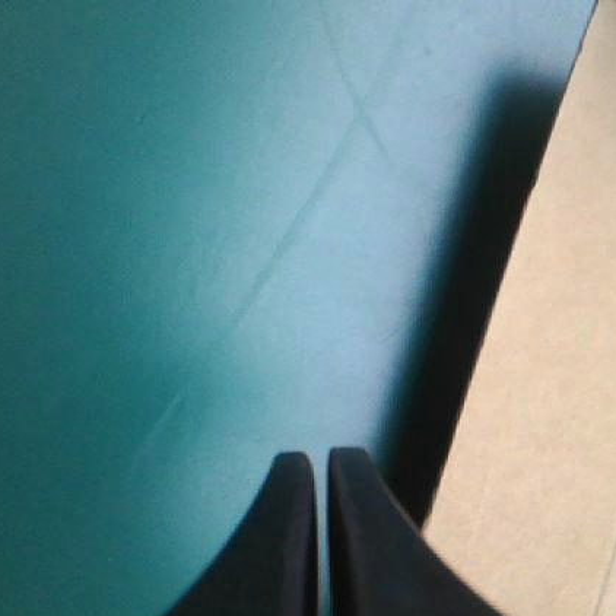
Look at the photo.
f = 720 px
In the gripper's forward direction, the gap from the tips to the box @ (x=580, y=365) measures 5.9 inches.
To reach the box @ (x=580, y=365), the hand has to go right.
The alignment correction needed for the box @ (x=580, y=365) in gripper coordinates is 4.0 inches right and 1.7 inches down.
